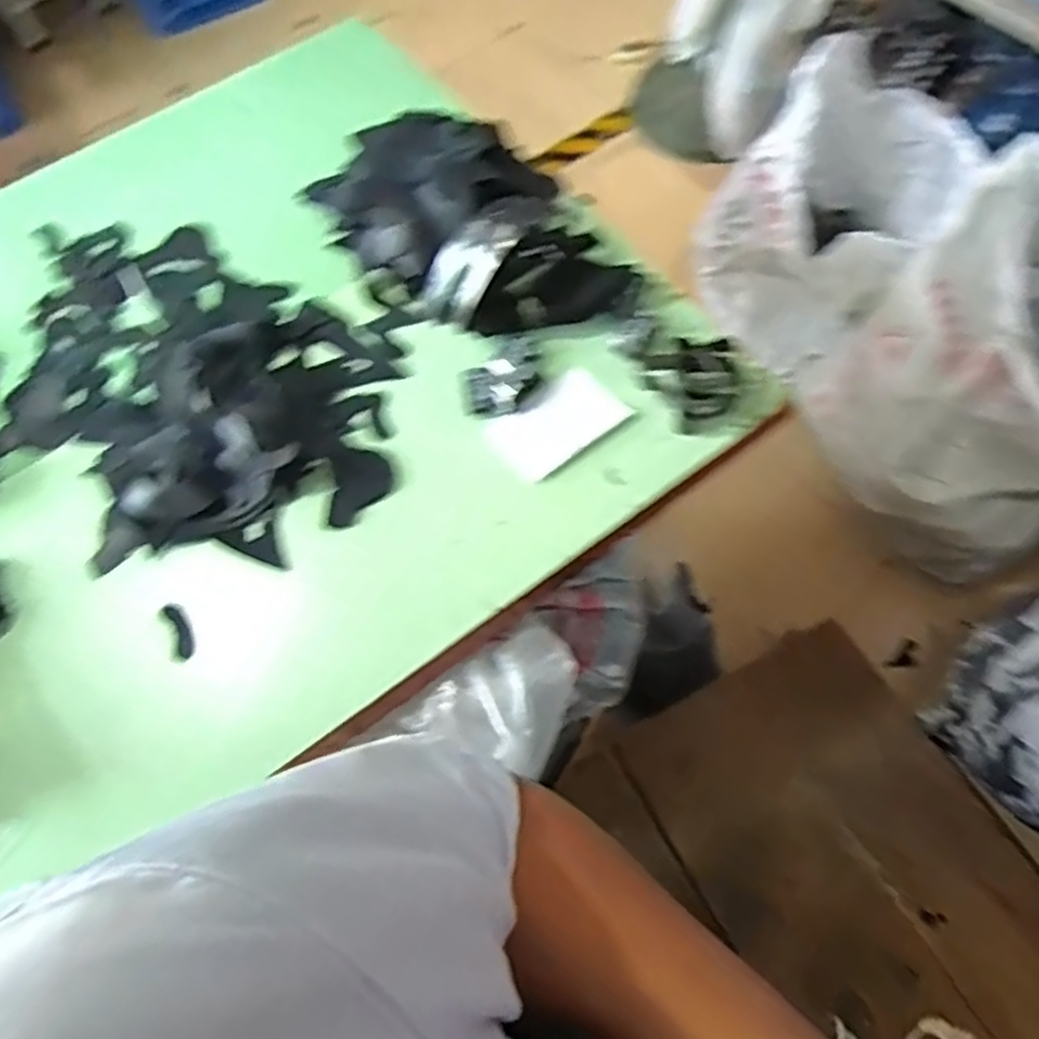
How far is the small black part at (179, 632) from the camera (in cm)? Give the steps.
Opposite edges: (170, 604), (188, 660)
Real size ≈ 6.7 cm
Apparent size = √((188 − 170)² + (660 − 604)²) = 59 px
Focal length ≈ 730 px
Depth = focal length × real size ÷ apparent size = 730 × 6.7 ÷ 59 = 82.9 cm
